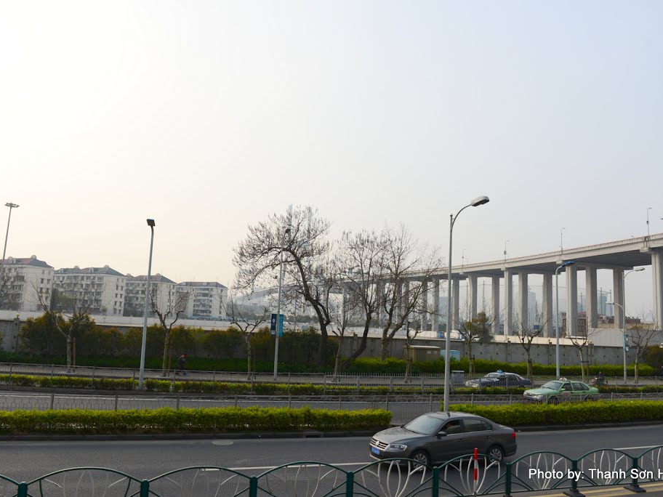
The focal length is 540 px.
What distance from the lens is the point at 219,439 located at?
671 inches

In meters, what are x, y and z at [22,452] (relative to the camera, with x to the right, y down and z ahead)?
(-7.95, 5.25, 13.84)

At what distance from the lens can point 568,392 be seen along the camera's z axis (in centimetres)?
2891

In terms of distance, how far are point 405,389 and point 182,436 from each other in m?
18.5

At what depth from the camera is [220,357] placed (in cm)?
4196

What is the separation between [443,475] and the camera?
12.9 m

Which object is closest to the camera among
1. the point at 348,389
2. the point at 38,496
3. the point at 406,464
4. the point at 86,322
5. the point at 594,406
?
the point at 38,496

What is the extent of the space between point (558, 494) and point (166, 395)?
21051mm

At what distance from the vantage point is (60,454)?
45.5ft

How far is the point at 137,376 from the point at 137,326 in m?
9.72

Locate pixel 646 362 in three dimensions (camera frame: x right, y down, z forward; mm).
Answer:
(31311, 11336, 54797)

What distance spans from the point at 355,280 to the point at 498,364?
52.1 feet

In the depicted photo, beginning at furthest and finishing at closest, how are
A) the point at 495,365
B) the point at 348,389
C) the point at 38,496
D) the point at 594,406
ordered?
the point at 495,365, the point at 348,389, the point at 594,406, the point at 38,496

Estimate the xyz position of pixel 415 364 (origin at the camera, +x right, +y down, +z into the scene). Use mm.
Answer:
(6621, 9179, 43170)

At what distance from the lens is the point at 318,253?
131 ft

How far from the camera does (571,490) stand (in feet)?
34.1

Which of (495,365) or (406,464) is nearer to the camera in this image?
(406,464)

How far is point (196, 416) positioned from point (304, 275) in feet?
71.8

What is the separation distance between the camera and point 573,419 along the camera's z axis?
74.0 feet

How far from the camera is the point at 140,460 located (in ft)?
44.4

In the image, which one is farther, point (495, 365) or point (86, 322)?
point (495, 365)

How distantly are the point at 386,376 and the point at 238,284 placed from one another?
12416mm

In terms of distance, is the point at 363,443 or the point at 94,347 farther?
the point at 94,347
